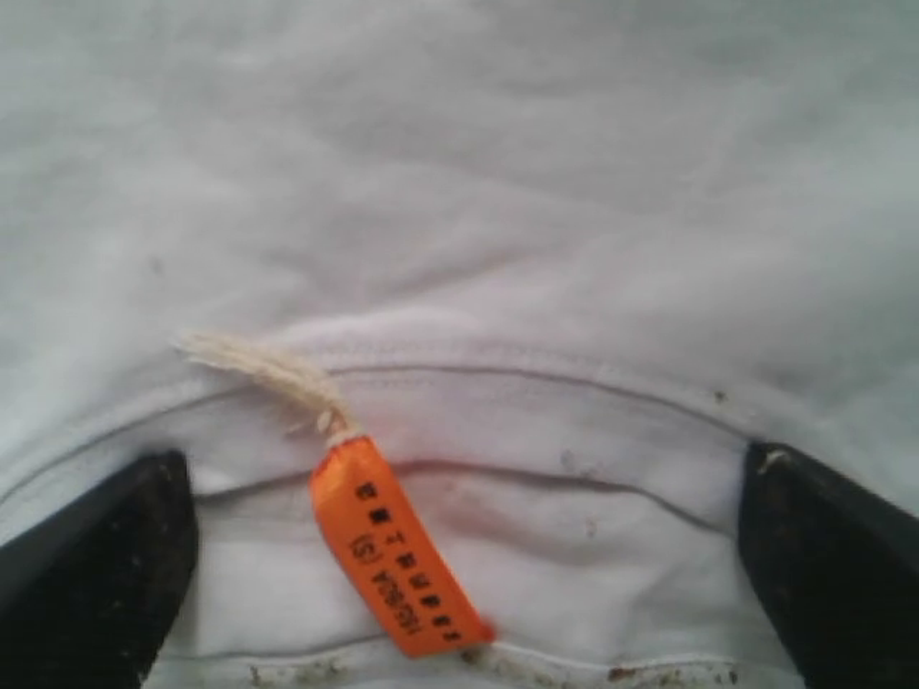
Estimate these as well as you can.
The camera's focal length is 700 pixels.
If the ribbed collar were dragged vertically to the bottom of the photo, would the bottom-right quarter contain it? Answer: yes
Is the ribbed collar's pixel column index in the image higher than the orange neck tag at 385,564's? Answer: yes
